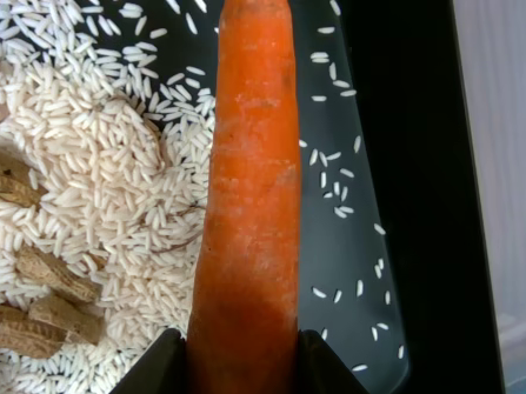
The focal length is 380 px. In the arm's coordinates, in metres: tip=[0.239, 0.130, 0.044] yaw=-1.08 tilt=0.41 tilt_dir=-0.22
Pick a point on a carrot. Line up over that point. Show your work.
Carrot: at (242, 321)
Spot straight below the gripper: (236, 347)
Gap right in the picture ≈ -0.002 m
Gap up in the picture ≈ 0.013 m
Picture right, in the arm's axes = (cos(yaw), sin(yaw)) = (cos(-1.08), sin(-1.08)) = (0.471, -0.882)
Picture up, in the arm's axes = (-sin(yaw), cos(yaw)) = (0.882, 0.471)
Move = gap right · picture right + gap up · picture up = -0.002 · (0.471, -0.882) + 0.013 · (0.882, 0.471) = (0.011, 0.008) m
New position = tip + move = (0.239, 0.130) + (0.011, 0.008) = (0.250, 0.138) m
Distance to move = √(0.011² + 0.008²) = 0.014 m
Lined up to begin with (within 0.02 m)? 0.014 < 0.02, so yes
